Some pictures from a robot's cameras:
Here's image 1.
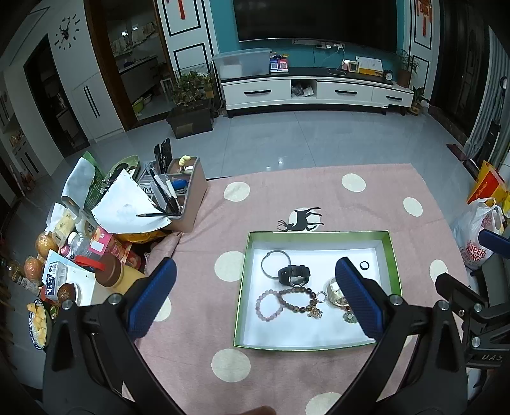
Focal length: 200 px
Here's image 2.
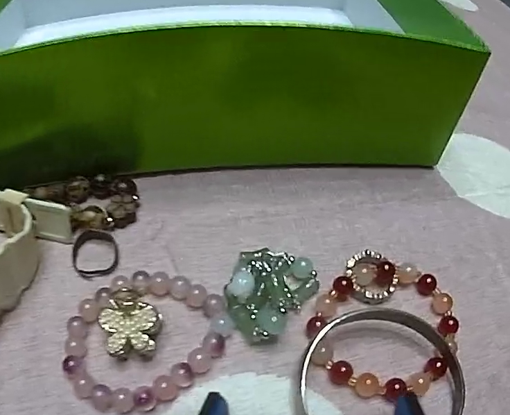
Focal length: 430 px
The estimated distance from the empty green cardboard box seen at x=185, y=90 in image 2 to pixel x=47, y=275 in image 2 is 9 centimeters.
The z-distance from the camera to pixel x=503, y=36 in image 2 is 38 centimeters.
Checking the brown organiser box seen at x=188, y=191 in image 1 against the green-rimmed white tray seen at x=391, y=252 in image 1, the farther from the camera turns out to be the brown organiser box.
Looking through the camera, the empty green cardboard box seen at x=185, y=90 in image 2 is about 16 centimeters away.
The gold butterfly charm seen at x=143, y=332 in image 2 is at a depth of 13 centimeters.
